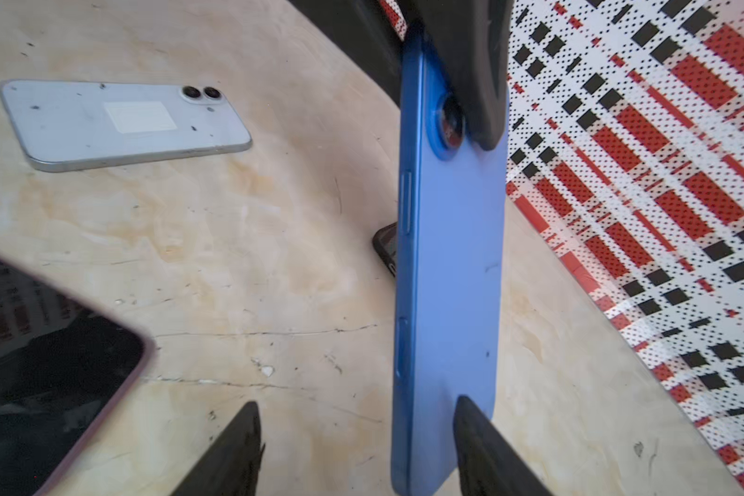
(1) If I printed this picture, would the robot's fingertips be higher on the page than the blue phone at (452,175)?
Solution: no
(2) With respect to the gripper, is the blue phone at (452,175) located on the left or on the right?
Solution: right
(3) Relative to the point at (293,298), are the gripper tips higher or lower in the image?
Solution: lower
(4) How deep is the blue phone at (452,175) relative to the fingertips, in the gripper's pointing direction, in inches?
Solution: approximately 1.4 inches
